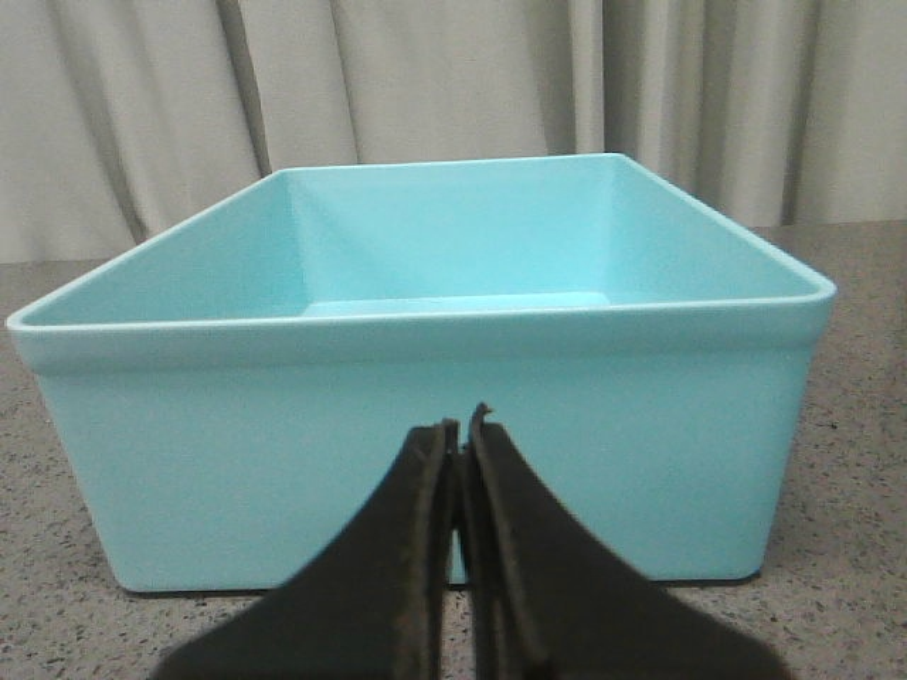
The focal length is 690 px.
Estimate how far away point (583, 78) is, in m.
0.643
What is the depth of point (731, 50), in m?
0.659
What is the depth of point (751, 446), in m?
0.207
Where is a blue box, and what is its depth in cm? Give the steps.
Pixel: (237, 371)
Opposite edges: (37, 379), (808, 363)
Span in the image = √((808 − 37)² + (379 − 363)²) = 771 px
Real span ≈ 22.0 cm
Depth = focal length × real span ÷ span in the image = 690 × 22.0 ÷ 771 = 19.7 cm
